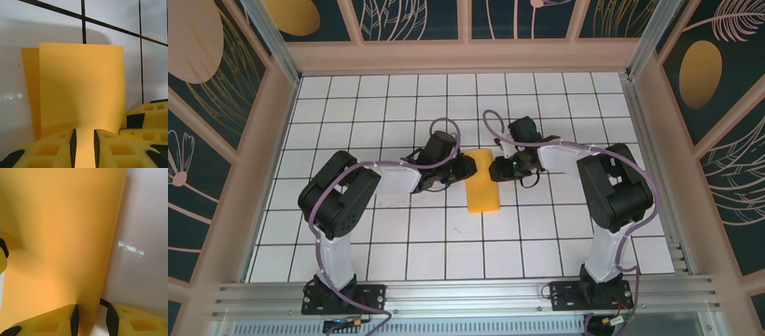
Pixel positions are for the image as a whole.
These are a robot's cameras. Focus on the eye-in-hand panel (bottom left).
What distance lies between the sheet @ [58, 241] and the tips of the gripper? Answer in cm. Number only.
5.2
